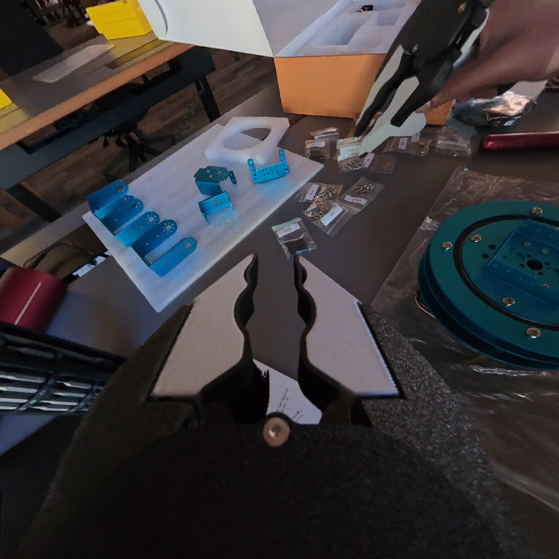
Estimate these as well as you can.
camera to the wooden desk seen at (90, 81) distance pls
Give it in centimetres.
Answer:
79.5 cm.
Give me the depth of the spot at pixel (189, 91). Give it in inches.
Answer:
101.2 in.
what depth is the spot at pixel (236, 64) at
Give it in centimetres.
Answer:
273.5 cm.
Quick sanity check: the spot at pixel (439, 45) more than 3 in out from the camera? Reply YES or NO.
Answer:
YES.
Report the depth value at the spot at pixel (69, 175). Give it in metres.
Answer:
2.111 m.
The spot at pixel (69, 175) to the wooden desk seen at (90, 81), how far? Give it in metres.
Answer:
1.834 m.
